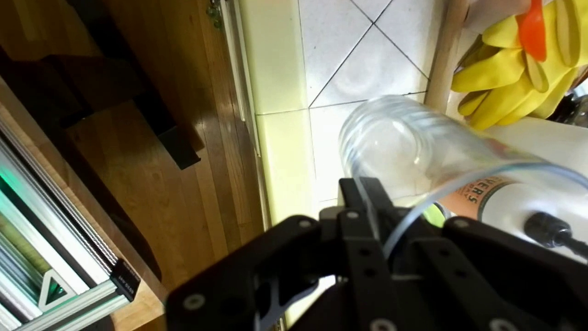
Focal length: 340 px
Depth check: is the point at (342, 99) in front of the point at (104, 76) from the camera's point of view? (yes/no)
Yes
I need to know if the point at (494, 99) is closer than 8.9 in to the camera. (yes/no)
No
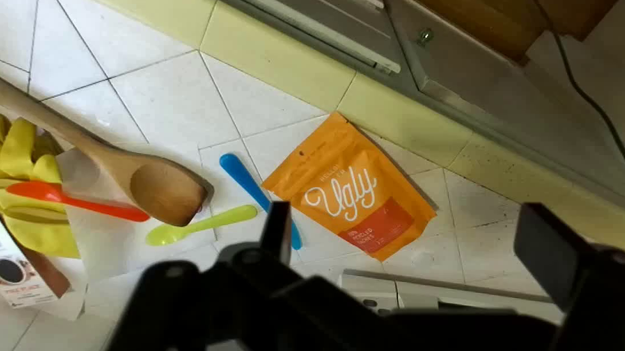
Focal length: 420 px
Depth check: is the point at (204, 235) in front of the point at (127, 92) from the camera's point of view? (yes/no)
No
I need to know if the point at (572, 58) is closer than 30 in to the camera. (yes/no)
No
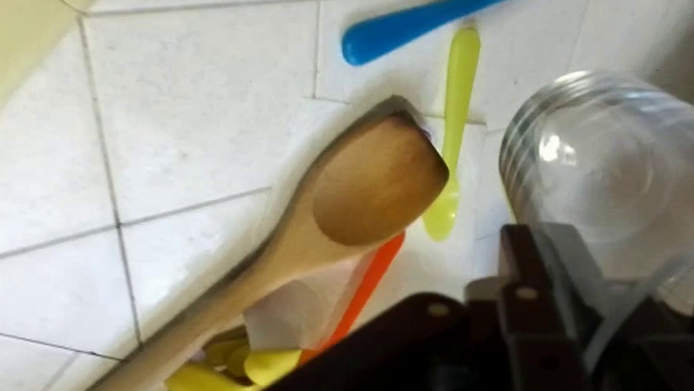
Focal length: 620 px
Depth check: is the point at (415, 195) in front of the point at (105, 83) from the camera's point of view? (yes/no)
No
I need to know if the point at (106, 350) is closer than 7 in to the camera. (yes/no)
No
